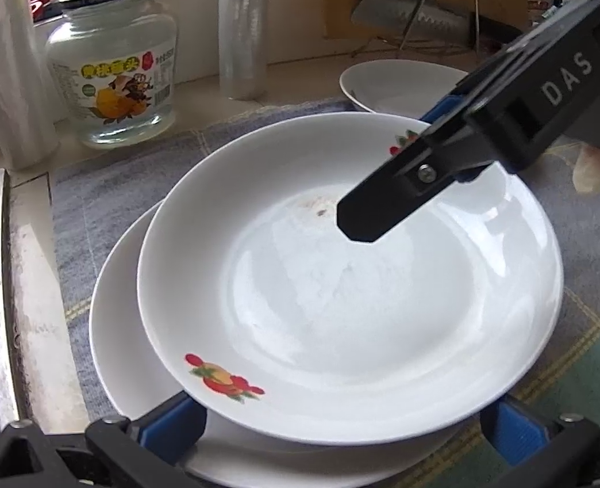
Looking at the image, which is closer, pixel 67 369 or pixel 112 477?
pixel 112 477

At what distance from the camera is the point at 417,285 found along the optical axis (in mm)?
176

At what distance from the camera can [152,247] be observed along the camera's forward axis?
166mm

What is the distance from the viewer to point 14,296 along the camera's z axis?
0.215 meters

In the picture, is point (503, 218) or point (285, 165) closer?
point (503, 218)

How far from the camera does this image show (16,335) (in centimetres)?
19.5

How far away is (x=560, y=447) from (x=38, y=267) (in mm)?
274

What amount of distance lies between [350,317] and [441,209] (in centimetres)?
7.1

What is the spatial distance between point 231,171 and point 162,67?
0.590 ft

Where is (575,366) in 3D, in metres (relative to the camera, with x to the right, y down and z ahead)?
(0.145, 0.063, 0.186)

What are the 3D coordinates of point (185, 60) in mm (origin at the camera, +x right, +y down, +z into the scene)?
(-126, -199, 421)

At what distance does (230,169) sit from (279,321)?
7.6 cm

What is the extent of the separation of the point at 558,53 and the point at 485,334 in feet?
0.340

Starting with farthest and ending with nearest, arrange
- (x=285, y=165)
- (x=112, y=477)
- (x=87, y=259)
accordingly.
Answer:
(x=87, y=259), (x=285, y=165), (x=112, y=477)

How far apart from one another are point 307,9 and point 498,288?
42.3 cm

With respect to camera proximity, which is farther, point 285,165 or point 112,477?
point 285,165

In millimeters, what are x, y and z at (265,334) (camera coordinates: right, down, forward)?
(-14, 35, 167)

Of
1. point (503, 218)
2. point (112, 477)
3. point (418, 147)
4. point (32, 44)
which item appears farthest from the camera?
point (32, 44)

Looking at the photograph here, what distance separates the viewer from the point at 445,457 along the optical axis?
15.2 centimetres

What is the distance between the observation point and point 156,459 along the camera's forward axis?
0.074 m

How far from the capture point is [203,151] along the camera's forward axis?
319 millimetres

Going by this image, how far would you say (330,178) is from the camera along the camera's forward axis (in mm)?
217

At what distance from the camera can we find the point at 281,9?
440 millimetres
